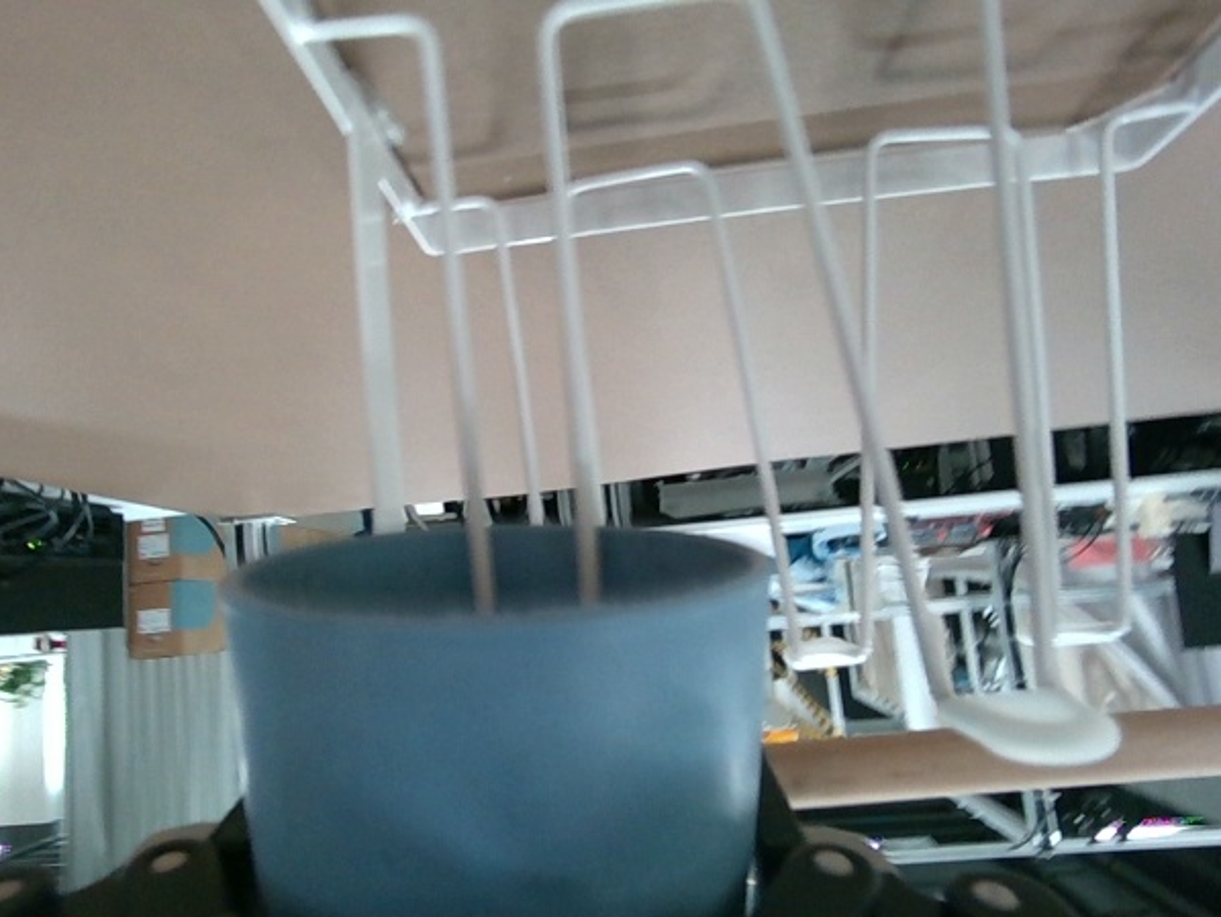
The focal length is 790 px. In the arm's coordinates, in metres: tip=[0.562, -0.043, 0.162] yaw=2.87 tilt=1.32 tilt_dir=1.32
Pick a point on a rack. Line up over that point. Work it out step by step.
Rack: at (731, 195)
Spot straight below the gripper: (472, 73)
Error right in the picture ≈ 0.077 m
Error up in the picture ≈ -0.068 m
Picture right, in the arm's axes = (cos(yaw), sin(yaw)) = (cos(2.87), sin(2.87)) = (-0.963, 0.268)
Picture up, in the arm's axes = (-sin(yaw), cos(yaw)) = (-0.268, -0.963)
Move = error right × picture right + error up × picture up = 0.077 × (-0.963, 0.268) + (-0.068) × (-0.268, -0.963) = (-0.056, 0.086) m
New position = tip + move = (0.562, -0.043) + (-0.056, 0.086) = (0.506, 0.043) m
Distance to move = √((-0.056)² + 0.086²) = 0.103 m
Lined up before moving (within 0.02 m)? 0.103 ≥ 0.02, so no
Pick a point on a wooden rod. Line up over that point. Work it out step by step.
Wooden rod: at (1160, 746)
Spot straight below the gripper: (472, 73)
Error right in the picture ≈ 0.128 m
Error up in the picture ≈ 0.010 m (measured parallel to the ground, though from here the point appears below the landing spot)
Picture right, in the arm's axes = (cos(yaw), sin(yaw)) = (cos(2.87), sin(2.87)) = (-0.963, 0.268)
Picture up, in the arm's axes = (-sin(yaw), cos(yaw)) = (-0.268, -0.963)
Move = error right × picture right + error up × picture up = 0.128 × (-0.963, 0.268) + 0.010 × (-0.268, -0.963) = (-0.126, 0.025) m
New position = tip + move = (0.562, -0.043) + (-0.126, 0.025) = (0.436, -0.018) m
Distance to move = √((-0.126)² + 0.025²) = 0.128 m
Lined up before moving (within 0.02 m)? 0.128 ≥ 0.02, so no
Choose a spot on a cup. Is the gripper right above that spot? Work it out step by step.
Cup: at (507, 758)
Spot straight below the gripper: (472, 73)
Error right in the picture ≈ 0.006 m
Error up in the picture ≈ 0.083 m (measured parallel to the ground, though from here the point appears below the landing spot)
Picture right, in the arm's axes = (cos(yaw), sin(yaw)) = (cos(2.87), sin(2.87)) = (-0.963, 0.268)
Picture up, in the arm's axes = (-sin(yaw), cos(yaw)) = (-0.268, -0.963)
Move = error right × picture right + error up × picture up = 0.006 × (-0.963, 0.268) + 0.083 × (-0.268, -0.963) = (-0.028, -0.078) m
New position = tip + move = (0.562, -0.043) + (-0.028, -0.078) = (0.534, -0.121) m
Distance to move = √((-0.028)² + (-0.078)²) = 0.083 m
Lined up (within 0.02 m)? 0.083 ≥ 0.02, so no
